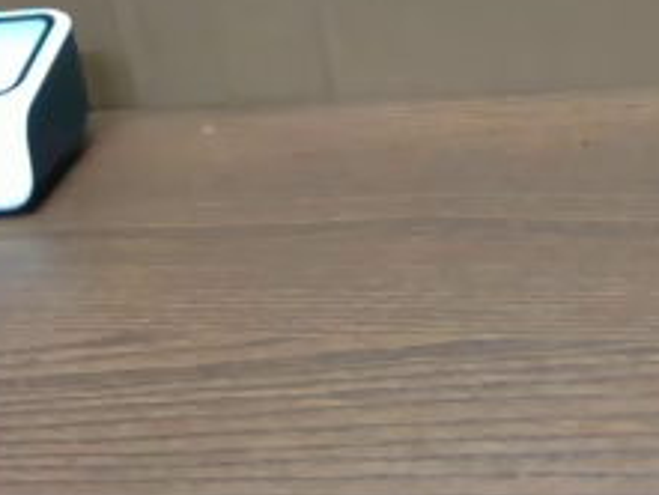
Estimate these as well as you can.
I'm wondering how far point 237,213 is from point 538,204. Give it in cm. No need to be exact. Digits only.
16
How far does the camera sit from point 204,216 in cm? No need to be exact. Digits only.
54
Point 204,216 to point 621,40, how far in cm? No need to be exact. Digits only.
28
How far back is point 237,284 relative to point 123,424, as seen by the camera in cm? No need to be exact. Digits only.
8
How far does the camera sit from point 511,10 in cm? No need to be exact. Digits only.
59
I need to know which of point 621,40 and point 538,204 is farther from the camera.
point 621,40
Quick sanity check: point 237,213 more than 91 centimetres out from the camera?
No.
Distance of point 511,10 relative to point 123,424 in cm? No need to be exact. Digits only.
35
